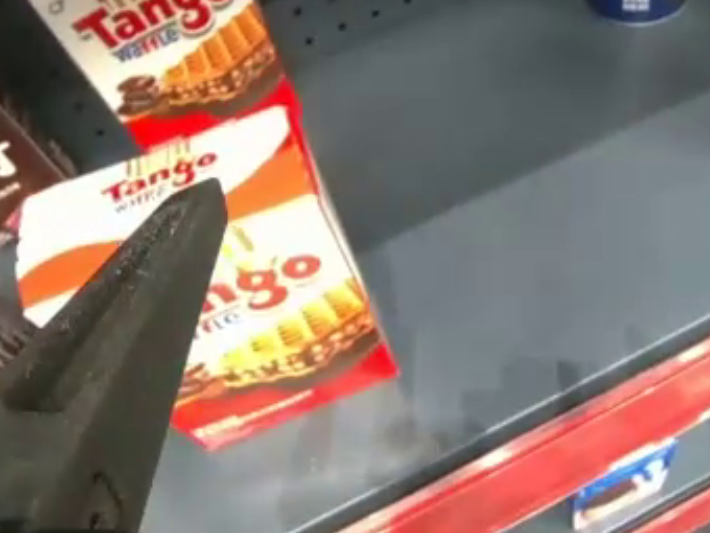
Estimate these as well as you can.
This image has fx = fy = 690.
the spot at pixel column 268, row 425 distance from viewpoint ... 33.1 centimeters
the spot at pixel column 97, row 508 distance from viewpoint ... 8.4 centimeters
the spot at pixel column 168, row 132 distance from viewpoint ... 41.9 centimeters
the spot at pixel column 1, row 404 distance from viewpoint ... 8.4 centimeters
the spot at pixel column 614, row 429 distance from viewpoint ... 32.1 centimeters
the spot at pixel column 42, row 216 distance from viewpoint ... 24.0 centimeters
